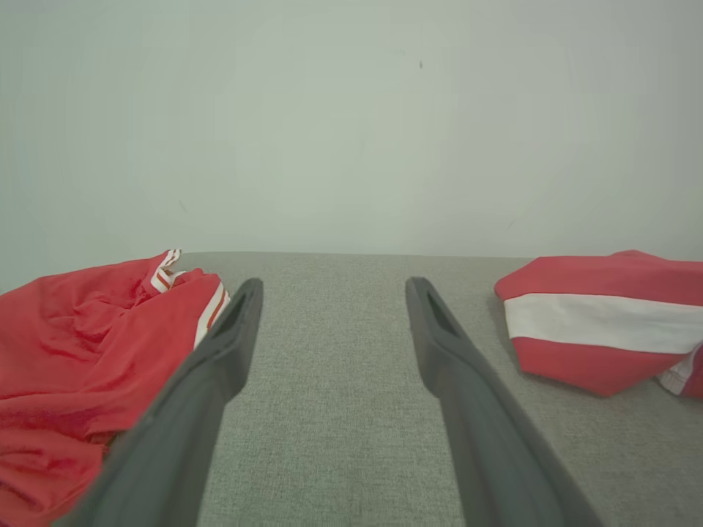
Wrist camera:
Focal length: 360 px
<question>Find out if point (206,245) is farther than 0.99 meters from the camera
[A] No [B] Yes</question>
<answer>A</answer>
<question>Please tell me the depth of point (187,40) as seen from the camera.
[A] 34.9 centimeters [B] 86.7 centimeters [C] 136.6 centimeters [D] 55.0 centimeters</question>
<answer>D</answer>
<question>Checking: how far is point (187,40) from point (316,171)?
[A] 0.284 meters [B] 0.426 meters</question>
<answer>A</answer>
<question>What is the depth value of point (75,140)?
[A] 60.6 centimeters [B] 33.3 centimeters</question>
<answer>A</answer>
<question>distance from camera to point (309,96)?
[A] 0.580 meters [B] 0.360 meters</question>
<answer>A</answer>
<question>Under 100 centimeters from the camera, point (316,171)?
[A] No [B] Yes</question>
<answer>B</answer>
